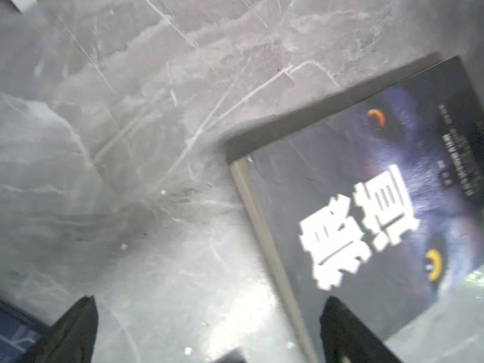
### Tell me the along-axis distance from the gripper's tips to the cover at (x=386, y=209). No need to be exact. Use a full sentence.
The forward offset of the cover at (x=386, y=209) from the gripper's fingertips along the tool axis is 4 in.

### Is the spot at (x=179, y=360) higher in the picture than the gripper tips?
No.

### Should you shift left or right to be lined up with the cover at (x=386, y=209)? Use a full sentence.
The cover at (x=386, y=209) lies to the gripper's right.

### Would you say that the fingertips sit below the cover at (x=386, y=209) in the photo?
Yes.

